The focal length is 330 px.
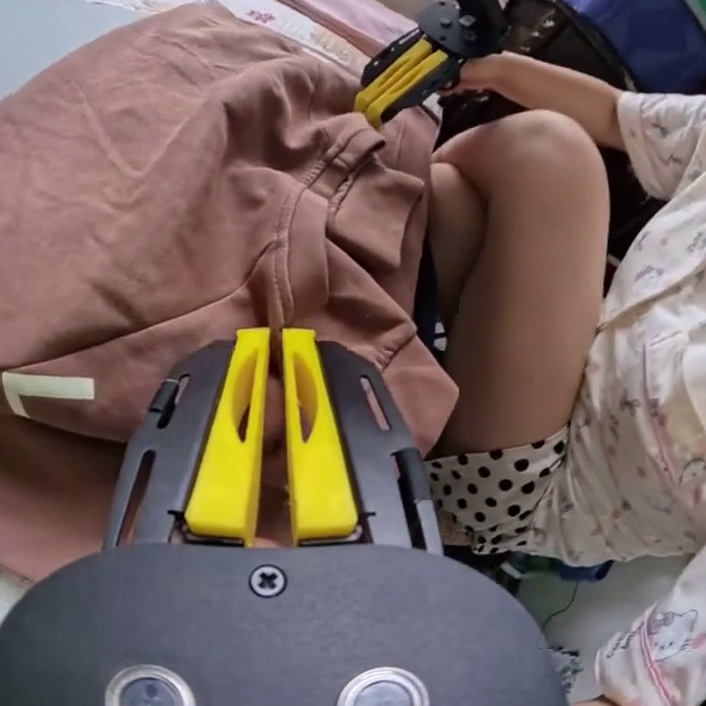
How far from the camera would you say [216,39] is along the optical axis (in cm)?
26.9

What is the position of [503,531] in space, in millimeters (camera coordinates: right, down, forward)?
(221, 247, 407)

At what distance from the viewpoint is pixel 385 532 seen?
0.210 ft

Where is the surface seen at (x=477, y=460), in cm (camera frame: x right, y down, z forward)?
(16.7, 14.1, 41.4)

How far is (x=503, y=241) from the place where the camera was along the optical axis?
0.379m

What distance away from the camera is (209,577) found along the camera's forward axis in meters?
0.045

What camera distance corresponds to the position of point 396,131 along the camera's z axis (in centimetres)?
37.9

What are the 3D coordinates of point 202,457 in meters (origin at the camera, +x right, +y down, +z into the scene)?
(-0.035, 0.026, 0.071)

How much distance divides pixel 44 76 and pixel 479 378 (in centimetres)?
62.9

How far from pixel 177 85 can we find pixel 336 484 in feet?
1.202

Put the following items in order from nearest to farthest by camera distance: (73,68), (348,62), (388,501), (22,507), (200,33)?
(388,501) → (22,507) → (73,68) → (200,33) → (348,62)

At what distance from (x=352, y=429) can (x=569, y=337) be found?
33.2cm

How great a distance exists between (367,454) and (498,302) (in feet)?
1.216

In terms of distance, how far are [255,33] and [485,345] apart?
0.548 metres

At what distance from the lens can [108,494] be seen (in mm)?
150

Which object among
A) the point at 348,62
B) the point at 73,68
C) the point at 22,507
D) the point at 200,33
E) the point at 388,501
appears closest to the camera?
the point at 388,501

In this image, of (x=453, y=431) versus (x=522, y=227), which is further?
(x=453, y=431)

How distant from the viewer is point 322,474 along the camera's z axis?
0.244ft

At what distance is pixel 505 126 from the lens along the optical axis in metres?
0.366

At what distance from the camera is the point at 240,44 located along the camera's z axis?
291 millimetres

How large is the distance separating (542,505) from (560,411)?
129mm

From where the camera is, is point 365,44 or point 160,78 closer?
point 160,78

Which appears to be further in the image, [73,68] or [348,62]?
[348,62]
